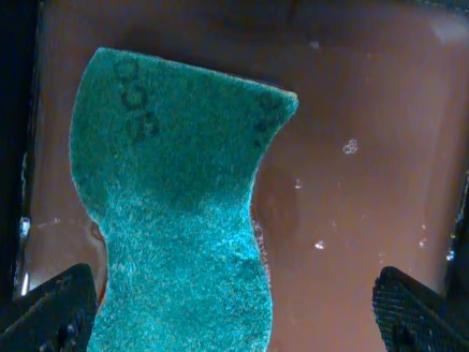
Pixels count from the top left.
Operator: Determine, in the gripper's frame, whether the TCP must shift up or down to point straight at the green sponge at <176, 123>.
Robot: up
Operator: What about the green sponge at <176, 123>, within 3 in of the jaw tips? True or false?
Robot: true
